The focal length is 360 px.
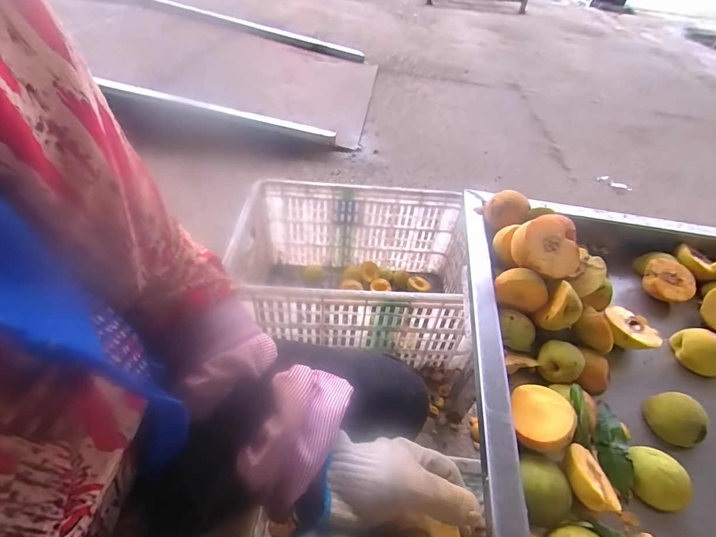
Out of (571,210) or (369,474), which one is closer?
(369,474)

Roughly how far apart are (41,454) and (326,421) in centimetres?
15.9

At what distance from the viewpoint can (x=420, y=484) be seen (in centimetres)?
25.1

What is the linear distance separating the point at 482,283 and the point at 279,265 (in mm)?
708

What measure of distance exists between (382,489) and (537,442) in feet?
0.495

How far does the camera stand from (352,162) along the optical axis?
4.948 ft

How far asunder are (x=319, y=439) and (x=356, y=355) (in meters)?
0.106

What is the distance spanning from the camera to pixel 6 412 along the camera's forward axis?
14.6 centimetres

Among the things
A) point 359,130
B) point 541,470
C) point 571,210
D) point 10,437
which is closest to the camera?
point 10,437

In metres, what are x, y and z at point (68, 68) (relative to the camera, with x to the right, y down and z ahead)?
(-0.130, -0.090, 0.164)

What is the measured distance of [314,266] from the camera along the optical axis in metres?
1.023

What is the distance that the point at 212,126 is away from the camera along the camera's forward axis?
157.9cm

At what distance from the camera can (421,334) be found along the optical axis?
2.305ft

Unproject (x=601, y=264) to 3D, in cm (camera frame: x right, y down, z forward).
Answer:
(28.3, -0.5, 41.8)

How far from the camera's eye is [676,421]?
0.349 m

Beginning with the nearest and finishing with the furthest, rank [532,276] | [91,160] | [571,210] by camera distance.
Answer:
[91,160] → [532,276] → [571,210]

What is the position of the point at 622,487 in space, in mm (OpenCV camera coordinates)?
(235, 195, 318)

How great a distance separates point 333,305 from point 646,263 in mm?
484

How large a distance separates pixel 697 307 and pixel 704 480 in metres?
0.244

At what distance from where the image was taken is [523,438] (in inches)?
12.47

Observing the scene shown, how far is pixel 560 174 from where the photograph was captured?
5.068 ft

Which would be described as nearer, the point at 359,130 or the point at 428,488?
the point at 428,488

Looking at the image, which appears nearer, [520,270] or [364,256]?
[520,270]
